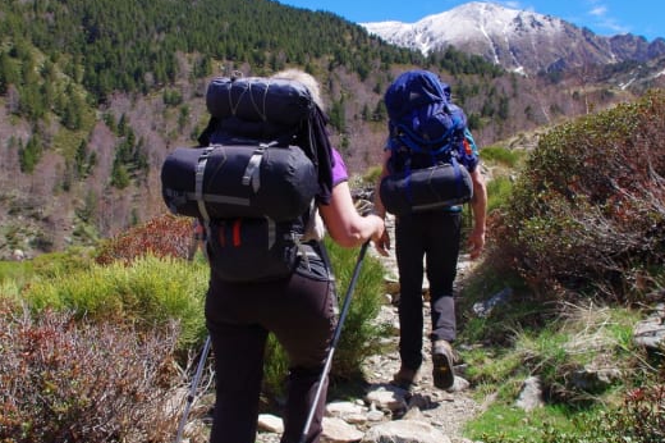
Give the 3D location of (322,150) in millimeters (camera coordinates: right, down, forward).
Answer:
(-37, -256, 2121)

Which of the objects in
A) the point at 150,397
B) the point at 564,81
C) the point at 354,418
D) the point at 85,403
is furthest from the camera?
the point at 564,81

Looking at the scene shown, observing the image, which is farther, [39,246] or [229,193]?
[39,246]

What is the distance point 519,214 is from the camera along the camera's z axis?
17.8 feet

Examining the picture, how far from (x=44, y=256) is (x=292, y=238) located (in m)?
10.1

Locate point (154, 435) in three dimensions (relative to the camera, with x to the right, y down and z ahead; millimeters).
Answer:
(-901, 1078, 2949)

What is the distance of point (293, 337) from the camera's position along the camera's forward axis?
2210 millimetres

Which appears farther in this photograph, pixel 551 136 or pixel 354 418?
pixel 551 136

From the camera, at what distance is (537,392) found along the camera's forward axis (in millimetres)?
3447

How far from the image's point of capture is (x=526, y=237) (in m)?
4.85

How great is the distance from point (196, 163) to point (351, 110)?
256 ft

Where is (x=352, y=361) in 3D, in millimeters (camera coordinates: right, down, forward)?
(131, 959, 4086)

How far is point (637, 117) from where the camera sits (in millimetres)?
5500

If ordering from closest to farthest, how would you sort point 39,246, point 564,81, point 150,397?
1. point 150,397
2. point 564,81
3. point 39,246

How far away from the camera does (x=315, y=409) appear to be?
248 centimetres

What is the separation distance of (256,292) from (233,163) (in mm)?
480

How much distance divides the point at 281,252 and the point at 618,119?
4.66 metres

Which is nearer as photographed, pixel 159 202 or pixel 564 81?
pixel 159 202

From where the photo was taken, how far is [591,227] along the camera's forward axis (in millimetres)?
4374

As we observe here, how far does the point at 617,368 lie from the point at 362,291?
5.91 ft

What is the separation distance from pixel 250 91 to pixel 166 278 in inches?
101

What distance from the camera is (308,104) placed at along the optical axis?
2049 millimetres

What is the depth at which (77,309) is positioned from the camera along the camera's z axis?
4.04 m
